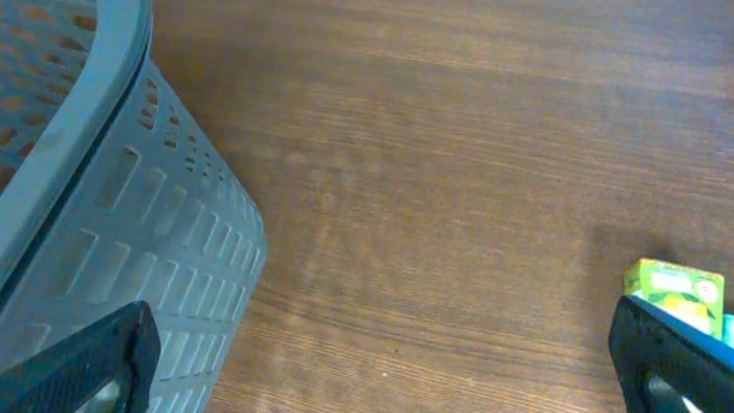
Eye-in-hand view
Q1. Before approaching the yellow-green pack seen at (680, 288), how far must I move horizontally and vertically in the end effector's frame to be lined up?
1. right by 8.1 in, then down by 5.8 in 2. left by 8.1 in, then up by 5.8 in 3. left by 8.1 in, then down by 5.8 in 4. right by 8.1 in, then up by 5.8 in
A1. 1.

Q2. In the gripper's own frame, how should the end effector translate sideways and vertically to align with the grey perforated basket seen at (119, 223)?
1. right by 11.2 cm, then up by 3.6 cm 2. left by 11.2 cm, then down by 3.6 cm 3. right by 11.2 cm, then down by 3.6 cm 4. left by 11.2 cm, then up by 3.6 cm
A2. 2.

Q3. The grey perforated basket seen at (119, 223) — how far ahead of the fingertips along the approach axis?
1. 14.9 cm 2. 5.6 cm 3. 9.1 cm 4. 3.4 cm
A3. 3.

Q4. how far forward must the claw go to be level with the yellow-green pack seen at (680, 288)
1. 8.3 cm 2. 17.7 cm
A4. 2.

